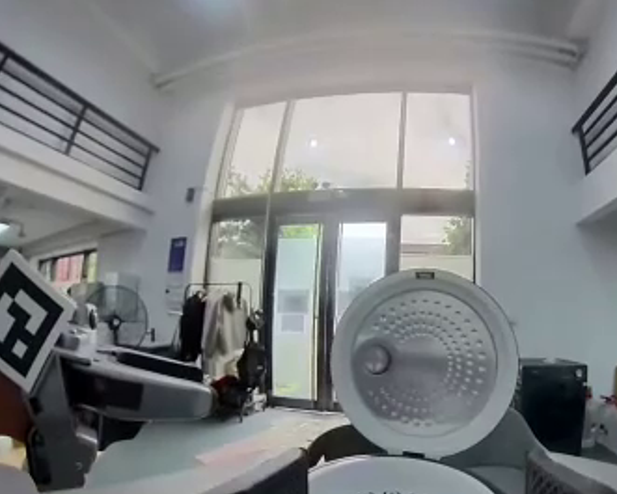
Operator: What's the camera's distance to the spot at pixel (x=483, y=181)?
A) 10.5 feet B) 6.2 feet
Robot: A
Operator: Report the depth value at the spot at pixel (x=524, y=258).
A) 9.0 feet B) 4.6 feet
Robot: A
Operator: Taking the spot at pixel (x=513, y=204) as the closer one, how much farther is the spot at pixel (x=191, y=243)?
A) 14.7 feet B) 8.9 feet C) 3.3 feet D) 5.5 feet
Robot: D
